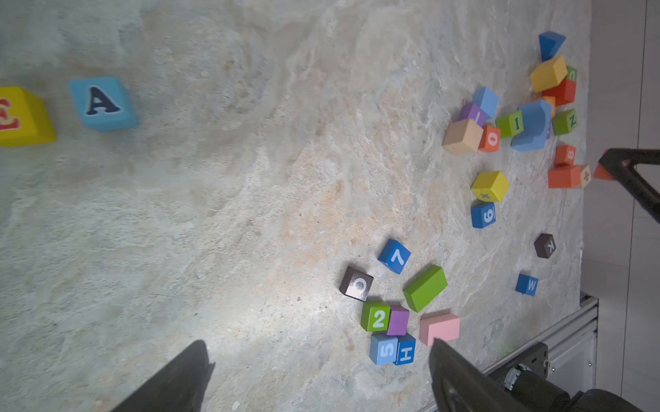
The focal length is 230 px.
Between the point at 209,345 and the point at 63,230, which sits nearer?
the point at 63,230

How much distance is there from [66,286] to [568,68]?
26.58 inches

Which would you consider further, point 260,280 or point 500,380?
point 500,380

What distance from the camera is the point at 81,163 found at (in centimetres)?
17.3

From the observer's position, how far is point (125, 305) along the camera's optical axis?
191mm

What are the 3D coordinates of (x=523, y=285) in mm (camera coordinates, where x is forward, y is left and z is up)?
(392, -346, -111)

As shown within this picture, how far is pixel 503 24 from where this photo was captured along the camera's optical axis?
0.330 m

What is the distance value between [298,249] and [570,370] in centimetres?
67.5

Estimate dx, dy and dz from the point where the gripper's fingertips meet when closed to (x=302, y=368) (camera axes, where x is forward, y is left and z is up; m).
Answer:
(0.162, 0.020, -0.109)

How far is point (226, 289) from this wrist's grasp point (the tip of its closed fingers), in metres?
0.155

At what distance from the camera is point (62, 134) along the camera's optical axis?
0.168 m

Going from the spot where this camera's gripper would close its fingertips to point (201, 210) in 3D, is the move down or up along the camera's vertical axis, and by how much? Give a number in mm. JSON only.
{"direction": "up", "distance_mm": 55}

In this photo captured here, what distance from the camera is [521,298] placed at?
411 millimetres

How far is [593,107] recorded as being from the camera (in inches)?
17.50

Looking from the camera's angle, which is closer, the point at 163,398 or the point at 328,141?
the point at 163,398

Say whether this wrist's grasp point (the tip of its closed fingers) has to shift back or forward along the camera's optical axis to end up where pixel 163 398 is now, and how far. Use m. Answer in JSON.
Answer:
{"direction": "back", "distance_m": 0.028}

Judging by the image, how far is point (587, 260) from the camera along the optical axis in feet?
1.647

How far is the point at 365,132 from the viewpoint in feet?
0.856

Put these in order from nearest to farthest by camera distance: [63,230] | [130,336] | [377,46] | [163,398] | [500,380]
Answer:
[163,398], [63,230], [130,336], [377,46], [500,380]

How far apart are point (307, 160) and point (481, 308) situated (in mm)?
358

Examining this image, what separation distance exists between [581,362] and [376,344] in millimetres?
573

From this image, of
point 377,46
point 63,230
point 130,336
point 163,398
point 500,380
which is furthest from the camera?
point 500,380

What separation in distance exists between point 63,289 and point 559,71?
2.073 feet

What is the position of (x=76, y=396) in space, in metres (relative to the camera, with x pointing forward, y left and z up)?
(0.184, 0.197, -0.135)

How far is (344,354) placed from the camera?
277 mm

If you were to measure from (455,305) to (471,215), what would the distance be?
0.128 metres

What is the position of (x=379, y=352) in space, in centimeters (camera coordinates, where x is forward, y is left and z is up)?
(27.7, -7.1, -15.3)
